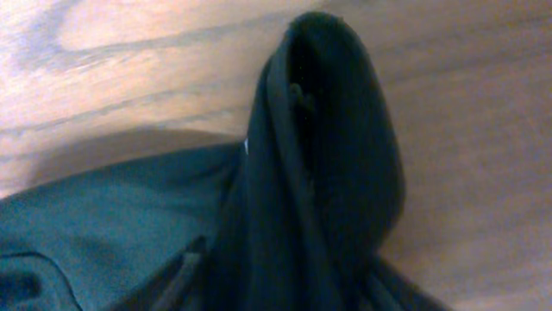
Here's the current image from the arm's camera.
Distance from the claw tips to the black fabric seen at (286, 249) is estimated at 1.2 cm.
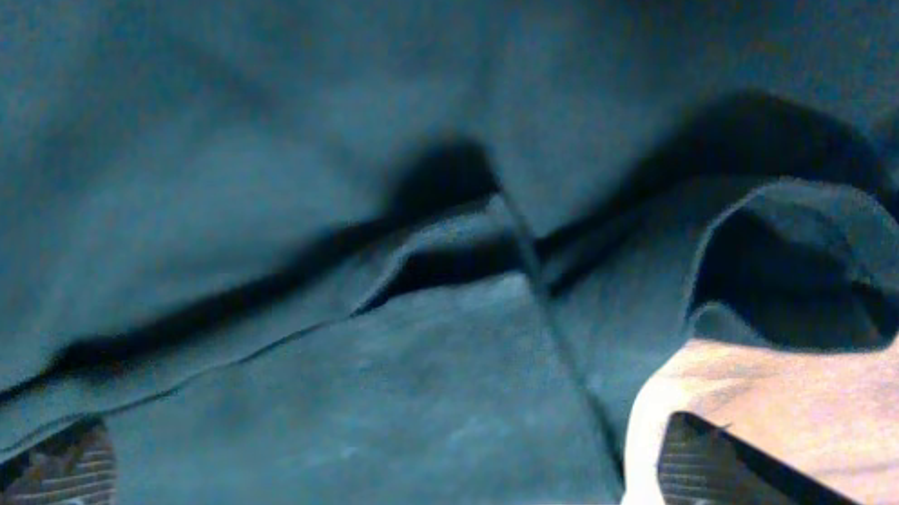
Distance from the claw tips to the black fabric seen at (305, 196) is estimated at 9.1 cm.
